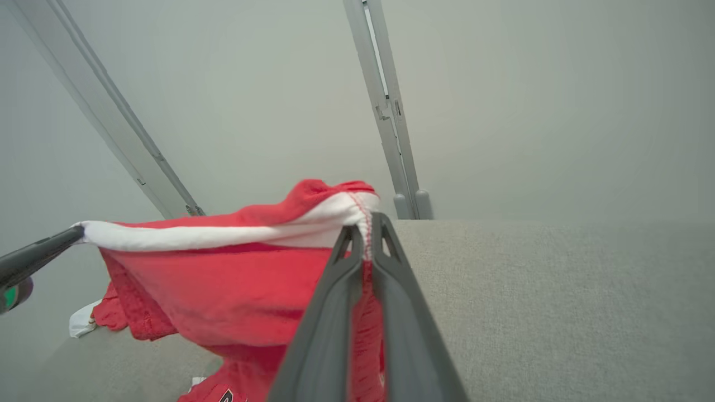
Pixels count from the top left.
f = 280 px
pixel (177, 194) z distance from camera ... 123 centimeters
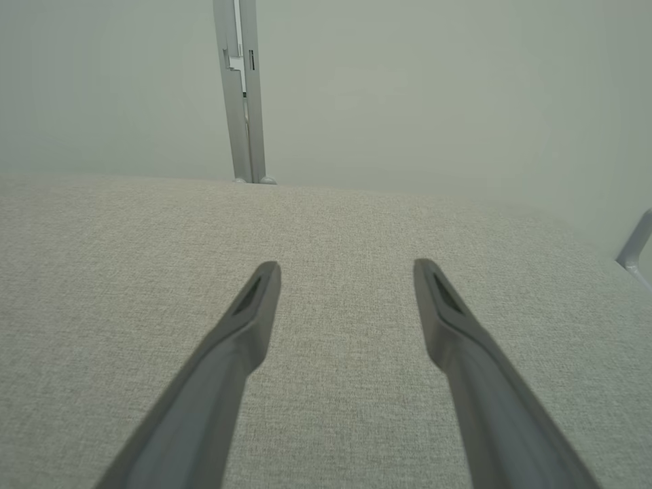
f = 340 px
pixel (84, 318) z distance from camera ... 23 centimeters
